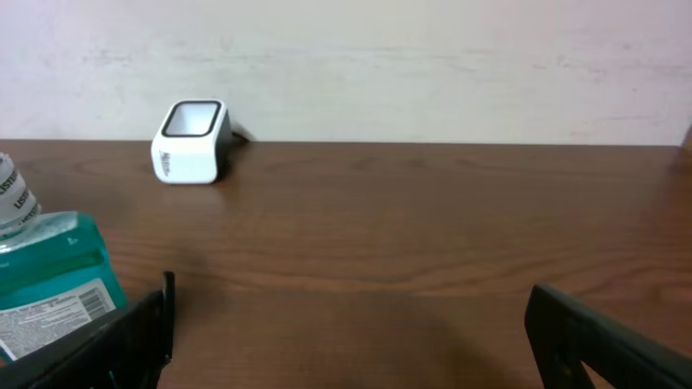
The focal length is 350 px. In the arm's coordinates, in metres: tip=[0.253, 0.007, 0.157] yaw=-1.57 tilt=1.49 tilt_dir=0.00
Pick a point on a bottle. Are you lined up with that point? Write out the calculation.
Bottle: pixel (49, 282)
Spot straight below the gripper: below the picture
Error right in the picture ≈ -0.164 m
Error up in the picture ≈ 0.076 m
Picture right, in the arm's axes = (cos(yaw), sin(yaw)) = (cos(-1.57), sin(-1.57)) = (0.001, -1.000)
Picture up, in the arm's axes = (-sin(yaw), cos(yaw)) = (1.000, 0.001)
Move = error right × picture right + error up × picture up = -0.164 × (0.001, -1.000) + 0.076 × (1.000, 0.001) = (0.076, 0.164) m
New position = tip + move = (0.253, 0.007) + (0.076, 0.164) = (0.329, 0.171) m
Distance to move = √(0.076² + 0.164²) = 0.181 m
Lined up (within 0.02 m)? 0.181 ≥ 0.02, so no
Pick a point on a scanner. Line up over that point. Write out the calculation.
Scanner: pixel (190, 141)
Spot straight below the gripper: below the picture
Error right in the picture ≈ -0.207 m
Error up in the picture ≈ 0.369 m
Picture right, in the arm's axes = (cos(yaw), sin(yaw)) = (cos(-1.57), sin(-1.57)) = (0.001, -1.000)
Picture up, in the arm's axes = (-sin(yaw), cos(yaw)) = (1.000, 0.001)
Move = error right × picture right + error up × picture up = -0.207 × (0.001, -1.000) + 0.369 × (1.000, 0.001) = (0.369, 0.207) m
New position = tip + move = (0.253, 0.007) + (0.369, 0.207) = (0.622, 0.214) m
Distance to move = √(0.369² + 0.207²) = 0.423 m
Already lined up (within 0.02 m)? 0.423 ≥ 0.02, so no
